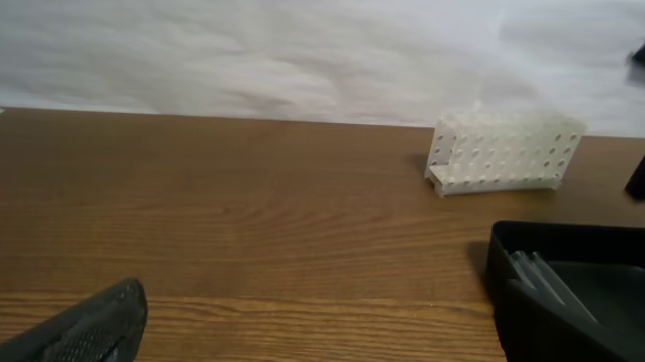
Operator: how far forward must the claw go to be level with the black tray at [600, 257]
A rough figure will do.
Robot: 22 cm
Operator: Are my finger tips less than 20 cm off from the white perforated rack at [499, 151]? (Y/N)
Robot: N
Operator: Checking alignment with the black tray at [600, 257]: does the arm go left or right?
Robot: Right
